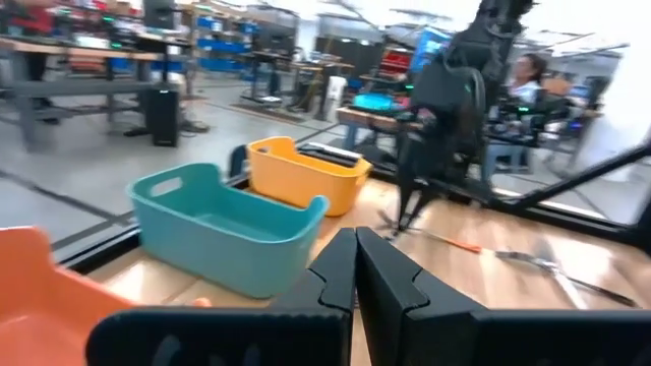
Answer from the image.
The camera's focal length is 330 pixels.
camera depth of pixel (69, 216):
2.0 m
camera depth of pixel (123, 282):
0.3 m
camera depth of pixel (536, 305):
0.4 m
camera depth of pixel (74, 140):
3.1 m
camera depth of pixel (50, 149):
2.8 m
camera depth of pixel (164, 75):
4.0 m
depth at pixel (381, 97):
2.0 m
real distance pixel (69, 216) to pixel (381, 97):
2.0 m
